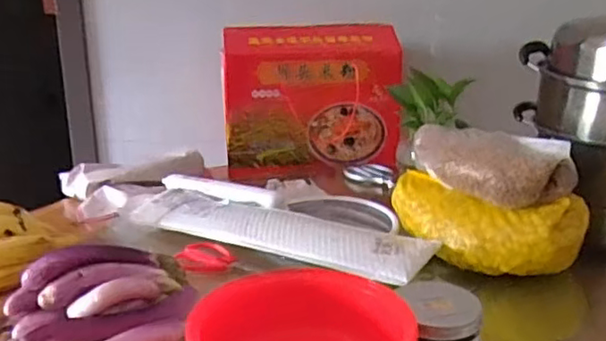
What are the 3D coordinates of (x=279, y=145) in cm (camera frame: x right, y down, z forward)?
(-5.1, -5.5, 134.1)

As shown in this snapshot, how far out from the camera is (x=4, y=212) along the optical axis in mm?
930

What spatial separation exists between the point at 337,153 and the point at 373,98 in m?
0.14

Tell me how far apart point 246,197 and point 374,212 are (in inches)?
8.38

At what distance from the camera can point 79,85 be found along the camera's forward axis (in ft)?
5.08

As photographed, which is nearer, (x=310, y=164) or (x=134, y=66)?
(x=310, y=164)

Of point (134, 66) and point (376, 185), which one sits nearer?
point (376, 185)

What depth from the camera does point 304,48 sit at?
132.1cm

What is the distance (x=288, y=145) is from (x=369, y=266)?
0.59 meters

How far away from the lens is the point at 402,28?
187.7 cm

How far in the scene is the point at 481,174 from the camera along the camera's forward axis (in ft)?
2.58

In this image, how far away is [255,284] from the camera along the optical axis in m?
0.51

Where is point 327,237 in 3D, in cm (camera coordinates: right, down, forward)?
(3.4, 9.3, 85.9)

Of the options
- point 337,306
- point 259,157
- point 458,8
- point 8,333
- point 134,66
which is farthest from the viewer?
point 458,8

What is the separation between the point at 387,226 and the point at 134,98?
86.7 cm

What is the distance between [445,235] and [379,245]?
9.2cm

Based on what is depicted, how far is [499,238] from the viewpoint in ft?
2.58

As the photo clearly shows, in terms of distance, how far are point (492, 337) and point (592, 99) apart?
37.3cm

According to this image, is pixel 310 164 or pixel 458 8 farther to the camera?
pixel 458 8

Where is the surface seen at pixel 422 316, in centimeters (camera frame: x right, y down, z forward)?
(10.7, 13.1, 55.8)

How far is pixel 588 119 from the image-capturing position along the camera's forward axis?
0.91 metres

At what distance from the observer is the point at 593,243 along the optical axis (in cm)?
93.2

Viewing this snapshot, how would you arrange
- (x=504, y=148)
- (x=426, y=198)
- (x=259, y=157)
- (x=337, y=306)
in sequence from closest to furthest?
(x=337, y=306) < (x=504, y=148) < (x=426, y=198) < (x=259, y=157)
